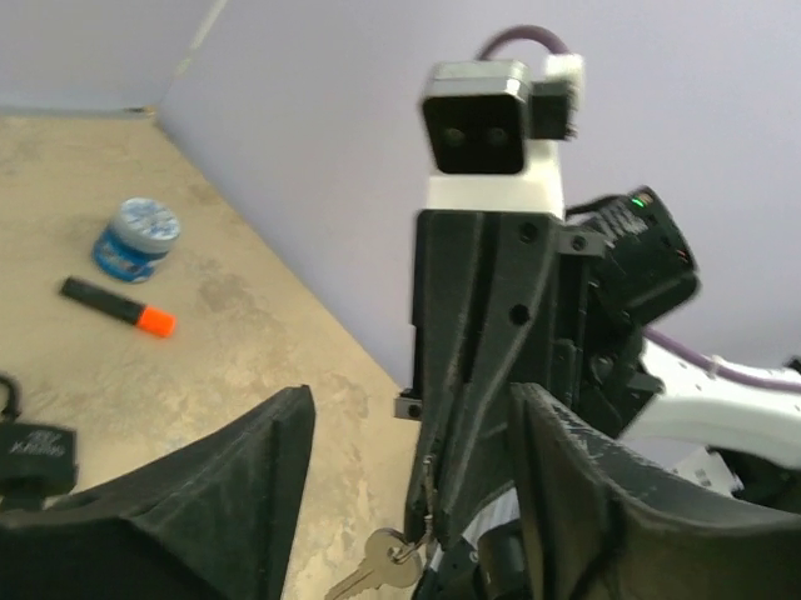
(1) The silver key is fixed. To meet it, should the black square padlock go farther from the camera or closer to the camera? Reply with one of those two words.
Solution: closer
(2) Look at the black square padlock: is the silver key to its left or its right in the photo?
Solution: right
